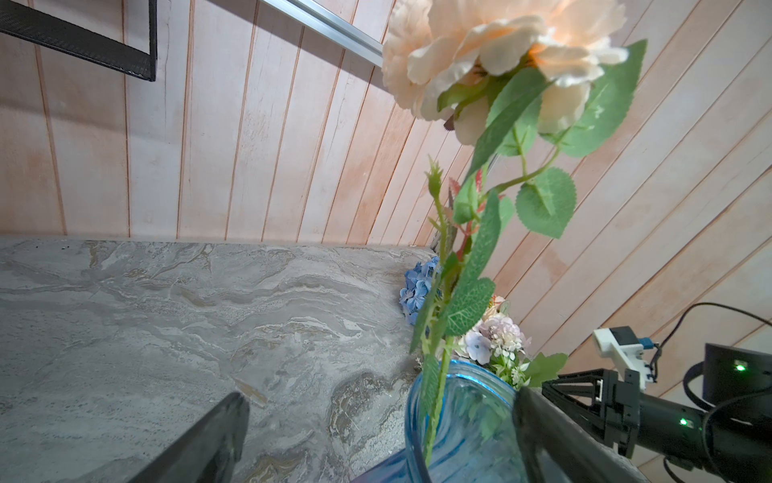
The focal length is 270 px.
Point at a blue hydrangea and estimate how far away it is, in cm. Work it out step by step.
Pixel: (416, 289)
Opposite edges: (406, 319), (423, 264)
Span in pixels = √((423 - 406)² + (319 - 264)²) = 58 px
True span ≈ 10.9 cm
Depth = focal length · true span / span in pixels = 270 · 10.9 / 58 = 50.7 cm
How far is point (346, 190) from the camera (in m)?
0.63
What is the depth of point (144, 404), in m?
0.27
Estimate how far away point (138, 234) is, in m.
0.46
